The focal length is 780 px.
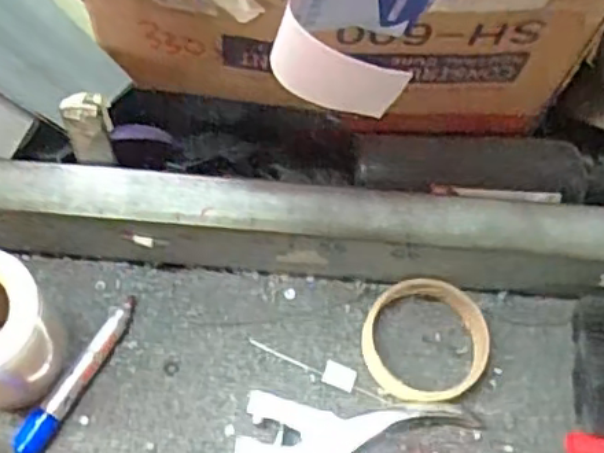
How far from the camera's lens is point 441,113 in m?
0.536

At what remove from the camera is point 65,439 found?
20.53 inches

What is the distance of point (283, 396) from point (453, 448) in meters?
0.121

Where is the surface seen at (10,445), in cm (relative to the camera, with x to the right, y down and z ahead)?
(-19.4, 14.6, 51.4)

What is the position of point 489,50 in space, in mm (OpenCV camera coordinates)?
(112, -106, 473)

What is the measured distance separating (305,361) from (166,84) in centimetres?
21.6

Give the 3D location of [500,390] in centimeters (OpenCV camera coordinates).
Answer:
(14.0, 11.6, 55.7)

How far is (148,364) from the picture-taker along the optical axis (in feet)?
1.789

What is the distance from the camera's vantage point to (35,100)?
50.8 cm

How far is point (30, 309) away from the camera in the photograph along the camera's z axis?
462 mm

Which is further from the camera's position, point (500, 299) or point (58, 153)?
point (500, 299)

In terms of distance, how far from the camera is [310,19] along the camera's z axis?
363 mm

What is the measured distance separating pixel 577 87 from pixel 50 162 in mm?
392

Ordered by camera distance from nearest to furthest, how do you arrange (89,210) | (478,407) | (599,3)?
(599,3) < (89,210) < (478,407)

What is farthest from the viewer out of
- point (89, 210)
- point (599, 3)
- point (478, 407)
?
point (478, 407)

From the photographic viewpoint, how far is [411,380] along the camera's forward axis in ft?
1.813

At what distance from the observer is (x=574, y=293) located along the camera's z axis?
1.871ft

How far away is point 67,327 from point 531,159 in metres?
0.357

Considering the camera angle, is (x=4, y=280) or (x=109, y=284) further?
(x=109, y=284)

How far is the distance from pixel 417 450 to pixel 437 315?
0.330 ft

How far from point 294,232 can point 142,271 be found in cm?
12.4

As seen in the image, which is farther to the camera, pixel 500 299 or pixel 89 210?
pixel 500 299

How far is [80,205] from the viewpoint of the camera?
501 mm
